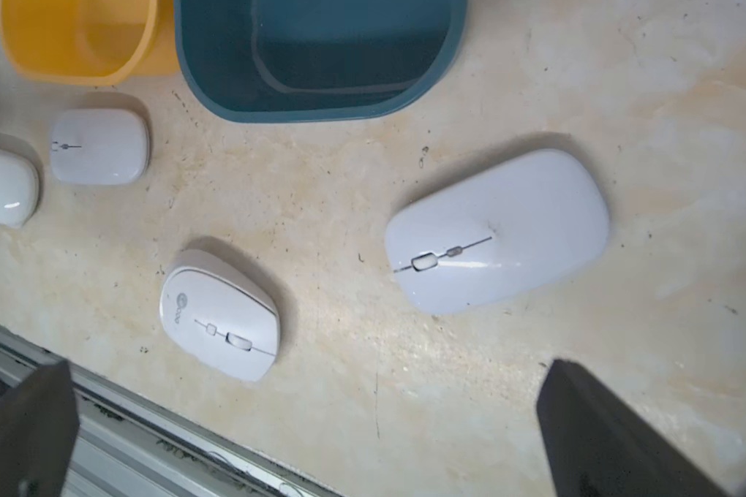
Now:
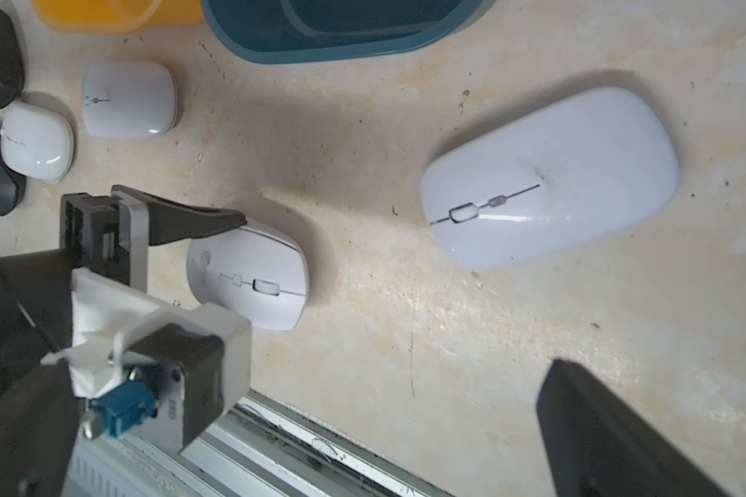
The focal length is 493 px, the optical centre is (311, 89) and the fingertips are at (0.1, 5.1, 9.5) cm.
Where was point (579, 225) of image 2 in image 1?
[527, 271]
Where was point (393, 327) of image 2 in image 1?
[359, 369]
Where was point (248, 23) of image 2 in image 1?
[224, 81]
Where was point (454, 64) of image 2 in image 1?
[415, 123]
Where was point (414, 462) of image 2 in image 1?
out of view
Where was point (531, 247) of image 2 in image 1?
[485, 292]
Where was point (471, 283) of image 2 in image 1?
[431, 326]
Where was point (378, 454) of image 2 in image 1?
[344, 496]
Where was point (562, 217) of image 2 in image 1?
[513, 264]
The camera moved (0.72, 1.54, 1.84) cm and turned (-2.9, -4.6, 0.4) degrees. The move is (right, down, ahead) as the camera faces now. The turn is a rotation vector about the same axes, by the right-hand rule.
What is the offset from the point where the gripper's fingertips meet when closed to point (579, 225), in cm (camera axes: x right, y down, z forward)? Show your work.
Same point in image 1: (527, 271)
Lens distortion: small, but non-square pixels can throw off triangulation
Estimated depth ≈ 21.0 cm
Right of the camera ≈ 11.4 cm
Down from the camera ≈ 5.4 cm
Offset = (right, down, depth) - fingertips = (11.4, 5.4, 21.0) - (0.1, 5.1, 9.5) = (11.3, 0.3, 11.5) cm
Between the fingers? no
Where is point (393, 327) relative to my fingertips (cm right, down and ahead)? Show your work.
Same point in image 1: (359, 369)
Lens distortion: small, but non-square pixels can throw off triangulation
Estimated depth ≈ 28.3 cm
Right of the camera ≈ 4.7 cm
Down from the camera ≈ 12.7 cm
Offset = (right, down, depth) - fingertips = (4.7, 12.7, 28.3) - (0.1, 5.1, 9.5) = (4.6, 7.6, 18.8) cm
Between the fingers? no
